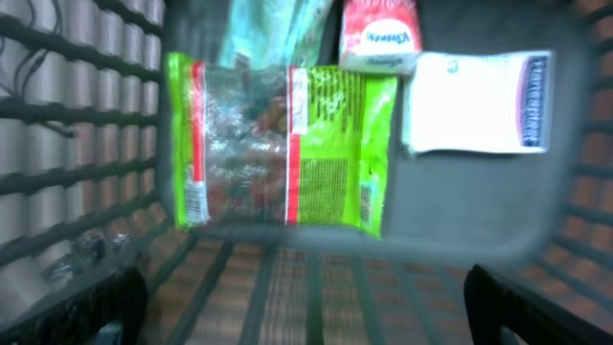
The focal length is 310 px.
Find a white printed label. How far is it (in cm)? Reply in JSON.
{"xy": [299, 72], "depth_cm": 23.7}
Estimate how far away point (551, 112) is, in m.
0.269
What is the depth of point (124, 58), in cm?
20.8
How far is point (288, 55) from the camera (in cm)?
23.6
